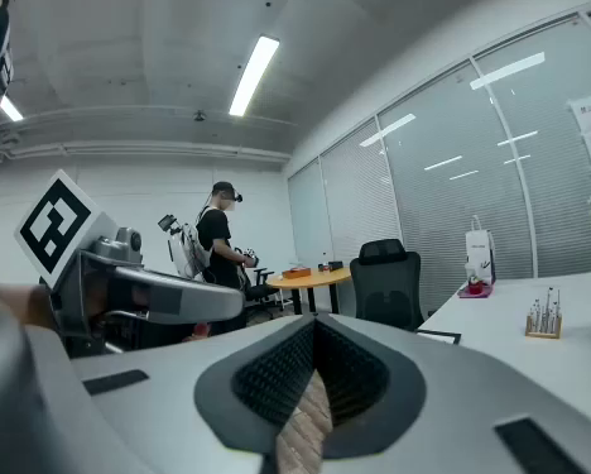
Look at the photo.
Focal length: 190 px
How far away does the spot at pixel (227, 315) sit from the point where this was shot?
[A] 0.14 m [B] 0.20 m
A
How far away does the spot at pixel (283, 200) sit from the point where this was shot?
[A] 6.45 m [B] 3.81 m [C] 2.25 m [D] 10.92 m
B
How far away does the spot at pixel (327, 108) sit from the point where this was shot?
[A] 4.14 m [B] 2.46 m
B
How far away does the spot at pixel (251, 186) sit from the point where this was shot?
[A] 3.59 m [B] 5.99 m
A
How far away does the spot at pixel (423, 124) sit from the point where this was shot?
[A] 2.79 m [B] 1.32 m [C] 5.88 m [D] 12.40 m
B
How far away does the spot at pixel (268, 182) sit from the point where this was shot?
[A] 3.73 m [B] 7.69 m
A
